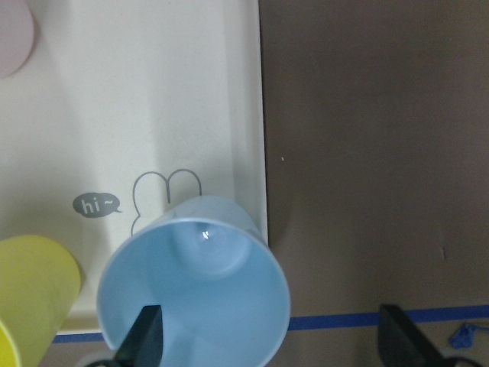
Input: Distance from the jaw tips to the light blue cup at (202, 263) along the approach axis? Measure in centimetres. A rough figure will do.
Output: 6
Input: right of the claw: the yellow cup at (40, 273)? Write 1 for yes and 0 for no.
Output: 0
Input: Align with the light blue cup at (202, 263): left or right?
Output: left
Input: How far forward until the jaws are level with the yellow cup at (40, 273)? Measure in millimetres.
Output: 26
